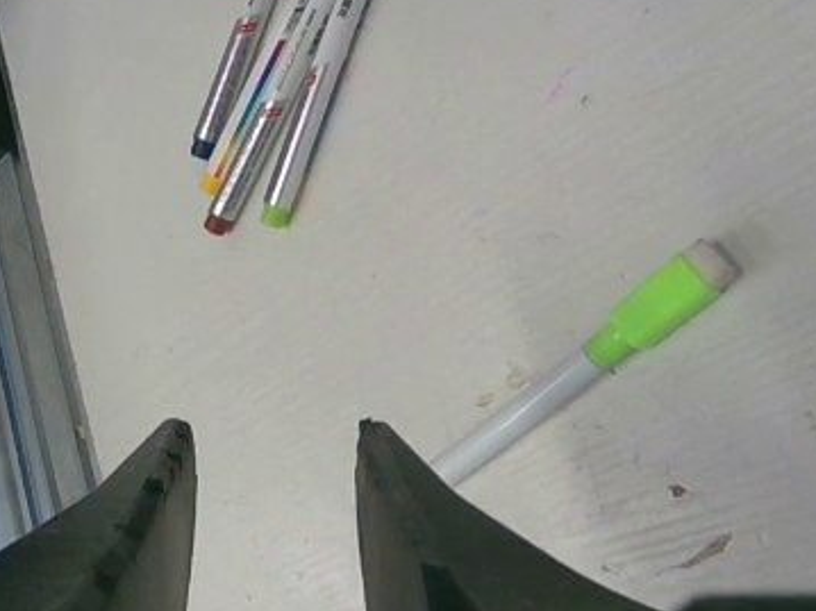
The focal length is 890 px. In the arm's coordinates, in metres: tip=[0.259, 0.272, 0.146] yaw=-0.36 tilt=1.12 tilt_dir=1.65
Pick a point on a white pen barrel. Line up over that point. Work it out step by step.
White pen barrel: at (578, 373)
Spot straight below the gripper: (589, 423)
Error right in the picture ≈ -0.001 m
Error up in the picture ≈ 0.015 m
Picture right, in the arm's axes = (cos(yaw), sin(yaw)) = (cos(-0.36), sin(-0.36)) = (0.936, -0.352)
Picture up, in the arm's axes = (-sin(yaw), cos(yaw)) = (0.352, 0.936)
Move = error right · picture right + error up · picture up = -0.001 · (0.936, -0.352) + 0.015 · (0.352, 0.936) = (0.004, 0.014) m
Target = tip + move = (0.259, 0.272) + (0.004, 0.014) = (0.263, 0.286) m
Distance to move = √(0.004² + 0.014²) = 0.015 m
Lined up already (within 0.02 m)? 0.015 < 0.02, so yes
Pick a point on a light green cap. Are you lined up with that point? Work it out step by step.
Light green cap: at (698, 273)
Spot straight below the gripper: (589, 423)
Error right in the picture ≈ 0.034 m
Error up in the picture ≈ 0.038 m
Picture right, in the arm's axes = (cos(yaw), sin(yaw)) = (cos(-0.36), sin(-0.36)) = (0.936, -0.352)
Picture up, in the arm's axes = (-sin(yaw), cos(yaw)) = (0.352, 0.936)
Move = error right · picture right + error up · picture up = 0.034 · (0.936, -0.352) + 0.038 · (0.352, 0.936) = (0.045, 0.024) m
Target = tip + move = (0.259, 0.272) + (0.045, 0.024) = (0.304, 0.296) m
Distance to move = √(0.045² + 0.024²) = 0.051 m
Lined up (within 0.02 m)? 0.051 ≥ 0.02, so no
